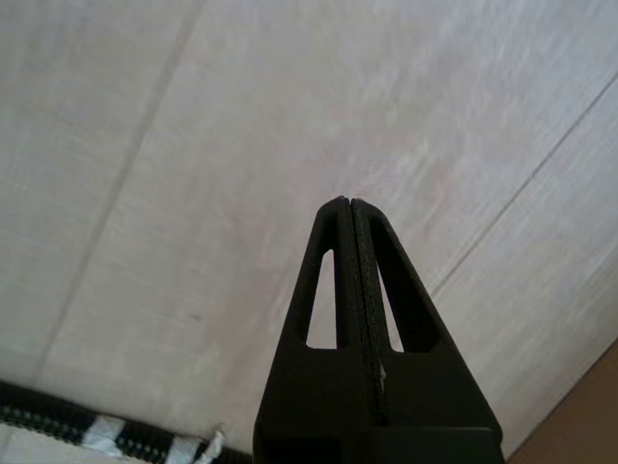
(1) Range to pixel (277, 129)?
A) 0.451 meters
B) 0.891 meters
C) 0.229 meters
Solution: C
(2) What's the distance from my viewpoint to pixel (215, 83)?
A) 0.214 meters
B) 0.100 meters
C) 0.459 meters
Solution: A
(3) Depth estimate for pixel (363, 3), please.
A) 0.204 meters
B) 0.316 meters
Solution: A
(4) Depth check: is pixel (49, 56) in front of pixel (512, 101) from the camera's point of view?
A) Yes
B) No
Solution: A
